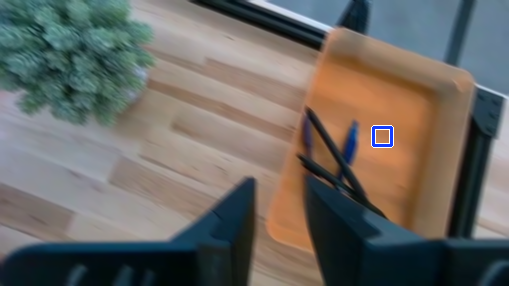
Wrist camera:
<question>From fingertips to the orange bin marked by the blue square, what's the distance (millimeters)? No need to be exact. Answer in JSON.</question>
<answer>{"estimate_mm": 294}</answer>
